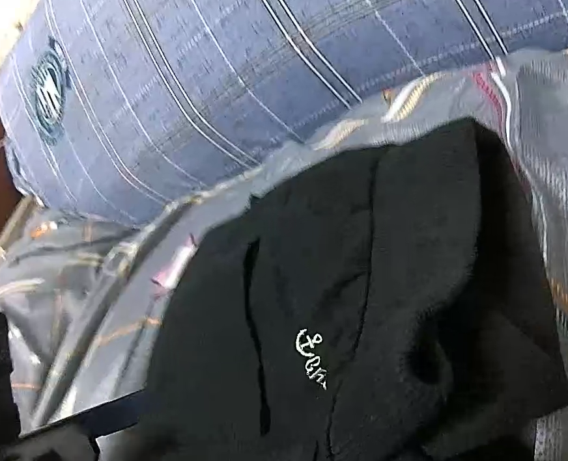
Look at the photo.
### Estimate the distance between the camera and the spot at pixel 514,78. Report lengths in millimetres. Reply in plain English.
It's 202 mm away.

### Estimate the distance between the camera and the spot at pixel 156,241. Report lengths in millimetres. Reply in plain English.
It's 478 mm away.

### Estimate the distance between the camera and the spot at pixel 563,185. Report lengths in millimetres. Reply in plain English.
It's 147 mm away.

